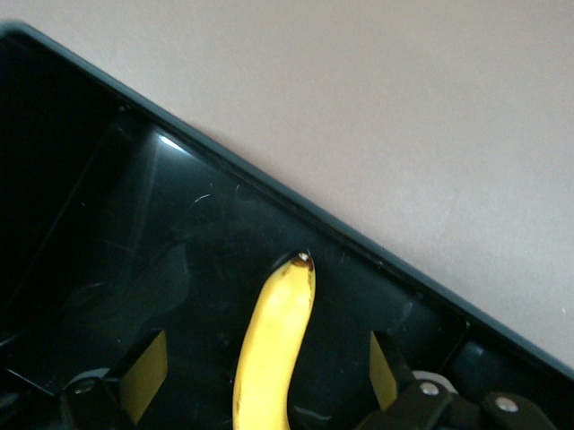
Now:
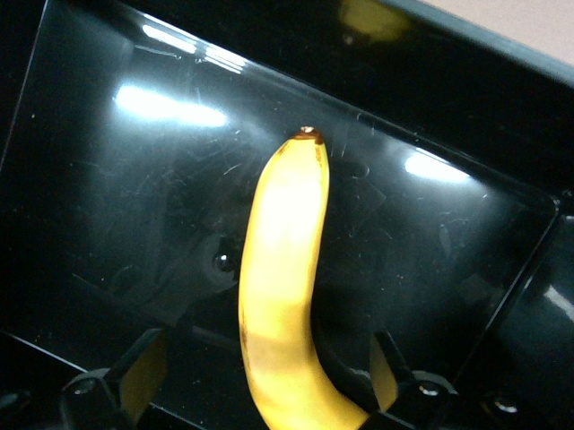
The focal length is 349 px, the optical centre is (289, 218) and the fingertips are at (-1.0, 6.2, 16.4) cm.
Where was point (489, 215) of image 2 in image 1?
[422, 326]
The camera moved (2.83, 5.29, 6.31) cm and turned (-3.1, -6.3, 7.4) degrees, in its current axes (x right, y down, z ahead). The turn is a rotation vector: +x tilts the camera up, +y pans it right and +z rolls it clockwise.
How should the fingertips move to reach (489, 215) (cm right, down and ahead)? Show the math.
Match in image 1: (422, 326)
Lens distortion: small
Without the rotation = (422, 326) rotated by (3.1, 6.3, -7.4) degrees = (478, 290)
Parallax in y = 290 − 215 = 75 px
Pixels from centre = 290 − 218 = 72 px
Depth = (focal length × move down − pixels from centre × move ahead) / parallax = (349 × 5.29 − 72 × 6.31) / 75 = (1846.21 − 454.32) / 75 = 1391.89 / 75 = 18.6 cm
Right of the camera = (x − centre x) × depth / focal length = (489 − 289) × 18.6 / 349 = 10.7 cm
Down from the camera = (y − centre y) × depth / focal length = (215 − 218) × 18.6 / 349 = -0.2 cm
From the fingertips = (right, down, depth) − fingertips = (10.7, -0.2, 18.6) − (-1.0, 6.2, 16.4) = (11.7, -6.4, 2.2) cm
If I closed now, would that point be between the fingertips? no
